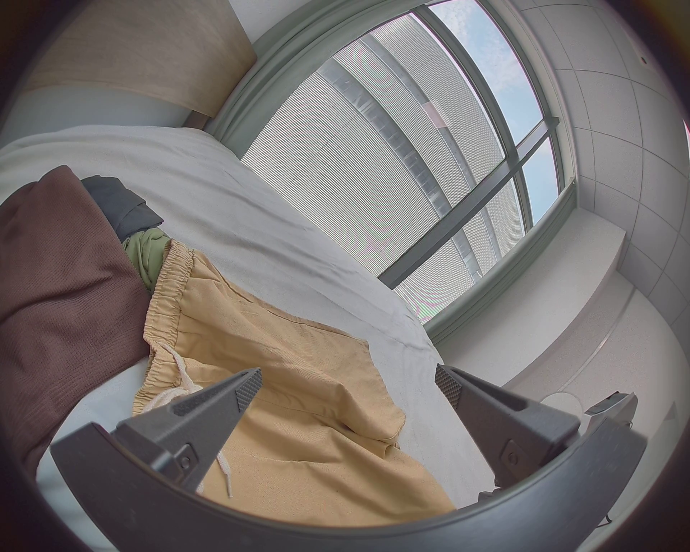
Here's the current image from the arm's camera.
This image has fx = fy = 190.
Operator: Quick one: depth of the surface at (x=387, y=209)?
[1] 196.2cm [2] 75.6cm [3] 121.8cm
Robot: [3]
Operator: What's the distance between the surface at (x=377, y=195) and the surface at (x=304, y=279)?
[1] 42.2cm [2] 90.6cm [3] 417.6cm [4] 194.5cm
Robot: [2]
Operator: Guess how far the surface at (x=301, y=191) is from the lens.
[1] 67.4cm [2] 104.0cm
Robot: [2]
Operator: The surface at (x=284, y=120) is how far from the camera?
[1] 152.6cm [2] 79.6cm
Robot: [2]
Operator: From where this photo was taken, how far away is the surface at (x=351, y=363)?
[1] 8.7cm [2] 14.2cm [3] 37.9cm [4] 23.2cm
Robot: [3]
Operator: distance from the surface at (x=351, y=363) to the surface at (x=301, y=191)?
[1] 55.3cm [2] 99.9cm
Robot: [2]
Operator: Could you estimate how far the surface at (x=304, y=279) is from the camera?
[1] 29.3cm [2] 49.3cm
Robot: [2]
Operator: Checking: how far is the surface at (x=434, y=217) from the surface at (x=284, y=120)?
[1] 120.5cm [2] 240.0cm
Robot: [1]
